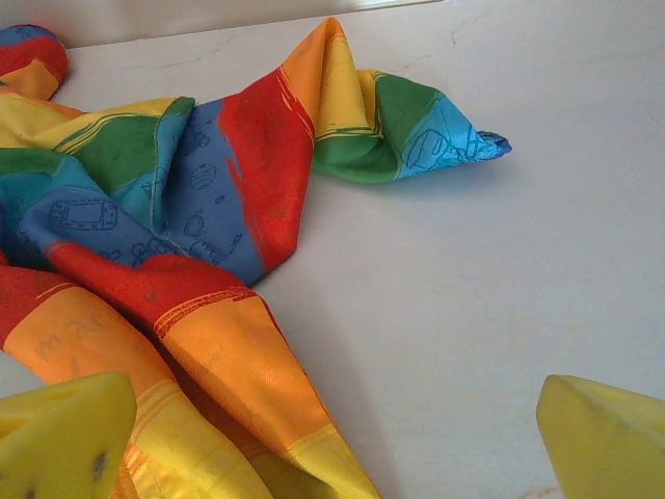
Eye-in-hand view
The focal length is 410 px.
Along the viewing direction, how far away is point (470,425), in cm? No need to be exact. about 15 centimeters
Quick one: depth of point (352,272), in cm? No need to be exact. about 20 centimeters
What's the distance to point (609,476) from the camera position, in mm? about 72 millimeters
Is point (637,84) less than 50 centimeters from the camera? yep
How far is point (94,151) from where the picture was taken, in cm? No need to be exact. about 27 centimeters
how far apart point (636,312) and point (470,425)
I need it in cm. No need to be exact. about 9 centimeters
